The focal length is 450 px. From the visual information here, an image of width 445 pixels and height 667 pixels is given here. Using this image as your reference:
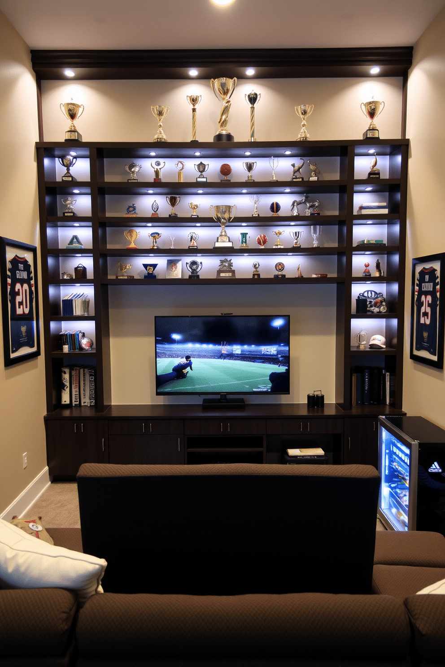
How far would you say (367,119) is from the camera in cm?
407

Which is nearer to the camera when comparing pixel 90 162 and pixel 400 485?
pixel 400 485

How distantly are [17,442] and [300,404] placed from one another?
95.3 inches

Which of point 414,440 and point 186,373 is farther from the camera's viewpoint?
point 186,373

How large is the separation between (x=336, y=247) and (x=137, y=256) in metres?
1.77

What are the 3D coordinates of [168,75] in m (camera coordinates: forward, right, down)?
(3.96, -0.47, -2.27)

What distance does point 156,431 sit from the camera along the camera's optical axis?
3.86m

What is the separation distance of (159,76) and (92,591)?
160 inches

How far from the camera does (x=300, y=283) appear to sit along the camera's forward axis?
156 inches

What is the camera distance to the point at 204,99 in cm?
405

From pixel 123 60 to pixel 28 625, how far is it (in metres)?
4.03

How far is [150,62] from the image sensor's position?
12.4 feet

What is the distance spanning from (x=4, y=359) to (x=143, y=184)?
180cm

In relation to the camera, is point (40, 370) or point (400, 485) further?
point (40, 370)

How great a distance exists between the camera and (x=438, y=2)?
3.16m

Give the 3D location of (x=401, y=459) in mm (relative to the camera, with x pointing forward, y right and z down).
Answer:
(3029, 1200, 847)

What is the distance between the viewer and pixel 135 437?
387 cm

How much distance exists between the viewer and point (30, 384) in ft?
11.8

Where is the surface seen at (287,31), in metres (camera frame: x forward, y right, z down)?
(3.50, 0.50, -2.34)

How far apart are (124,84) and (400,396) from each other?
12.1ft

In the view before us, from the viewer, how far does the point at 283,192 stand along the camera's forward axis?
406 centimetres
